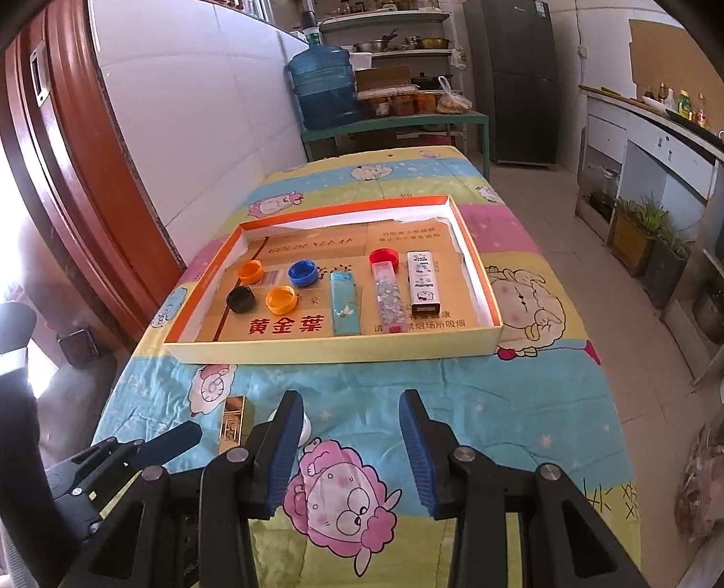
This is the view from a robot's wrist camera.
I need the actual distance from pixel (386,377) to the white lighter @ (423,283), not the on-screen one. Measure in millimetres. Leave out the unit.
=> 97
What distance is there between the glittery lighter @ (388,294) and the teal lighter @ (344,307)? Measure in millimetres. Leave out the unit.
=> 41
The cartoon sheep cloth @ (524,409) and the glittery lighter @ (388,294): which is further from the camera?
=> glittery lighter
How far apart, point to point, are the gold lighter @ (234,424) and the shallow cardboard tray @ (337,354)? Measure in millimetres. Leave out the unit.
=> 95
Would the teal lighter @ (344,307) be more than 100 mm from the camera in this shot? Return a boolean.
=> true
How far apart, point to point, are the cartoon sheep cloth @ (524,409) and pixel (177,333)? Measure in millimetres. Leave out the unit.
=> 318
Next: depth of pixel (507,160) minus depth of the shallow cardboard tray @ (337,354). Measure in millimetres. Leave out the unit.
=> 1706
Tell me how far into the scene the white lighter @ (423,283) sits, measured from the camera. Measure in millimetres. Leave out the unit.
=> 267
